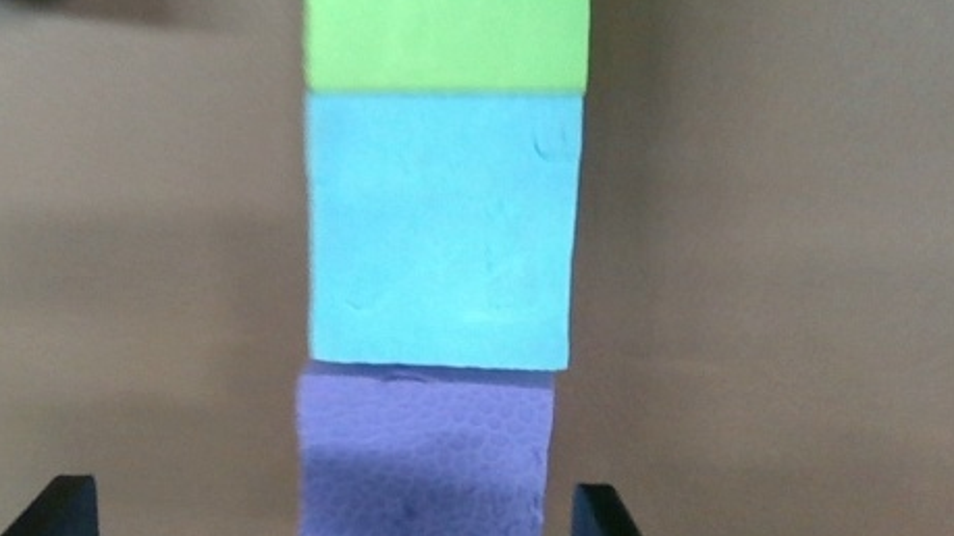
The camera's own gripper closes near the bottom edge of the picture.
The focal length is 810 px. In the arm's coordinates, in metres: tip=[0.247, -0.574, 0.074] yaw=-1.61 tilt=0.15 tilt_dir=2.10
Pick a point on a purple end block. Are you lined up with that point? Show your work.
Purple end block: at (427, 491)
Going straight down, the gripper lands at: (353, 473)
Error right in the picture ~ 0.017 m
Error up in the picture ~ -0.003 m
Picture right, in the arm's axes = (cos(yaw), sin(yaw)) = (cos(-1.61), sin(-1.61)) = (-0.039, -0.999)
Picture up, in the arm's axes = (-sin(yaw), cos(yaw)) = (0.999, -0.039)
Move = error right * picture right + error up * picture up = 0.017 * (-0.039, -0.999) + (-0.003) * (0.999, -0.039) = (-0.004, -0.017) m
New position = tip + move = (0.247, -0.574) + (-0.004, -0.017) = (0.243, -0.591) m
Distance to move = sqrt((-0.004)**2 + (-0.017)**2) = 0.017 m
Lined up (within 0.02 m)? 0.017 < 0.02, so yes
